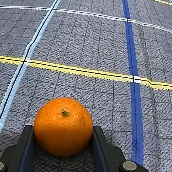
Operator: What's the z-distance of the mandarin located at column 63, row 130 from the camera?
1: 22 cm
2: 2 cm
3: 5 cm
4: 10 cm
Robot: 4
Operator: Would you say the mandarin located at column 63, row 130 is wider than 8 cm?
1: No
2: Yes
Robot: 1
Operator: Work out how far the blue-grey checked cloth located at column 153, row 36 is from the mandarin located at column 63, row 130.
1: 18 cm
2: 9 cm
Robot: 1
